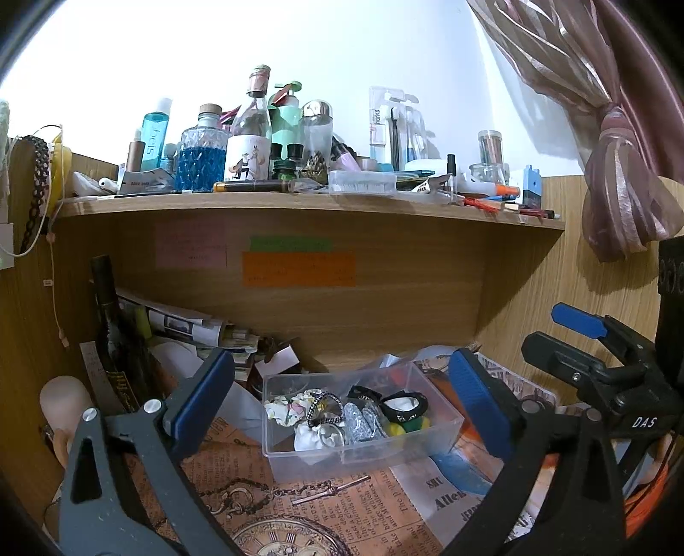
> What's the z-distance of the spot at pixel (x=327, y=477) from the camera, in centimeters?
25.9
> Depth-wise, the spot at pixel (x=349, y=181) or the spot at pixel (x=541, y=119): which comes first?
spot at pixel (x=349, y=181)
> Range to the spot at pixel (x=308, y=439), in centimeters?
27.2
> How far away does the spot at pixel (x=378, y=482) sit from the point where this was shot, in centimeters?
25.5
